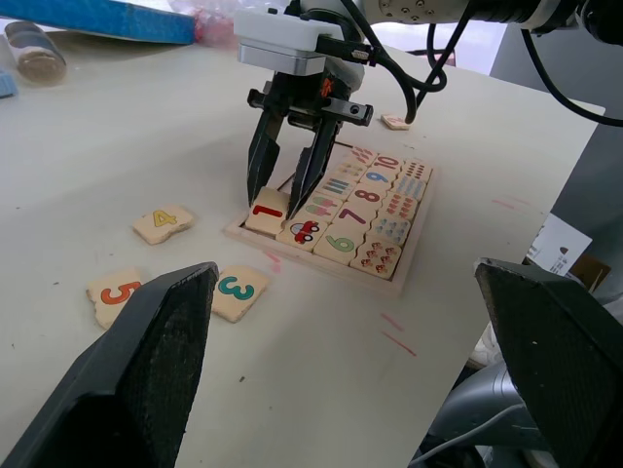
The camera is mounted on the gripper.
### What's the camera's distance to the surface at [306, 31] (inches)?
7.9 in.

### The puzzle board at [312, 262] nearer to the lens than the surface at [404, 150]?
Yes.

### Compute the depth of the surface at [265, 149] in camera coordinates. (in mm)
285 mm.

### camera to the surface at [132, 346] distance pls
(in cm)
6.1 cm.

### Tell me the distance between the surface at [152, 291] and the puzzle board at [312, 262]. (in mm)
181 mm.

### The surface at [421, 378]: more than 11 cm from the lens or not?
Yes.

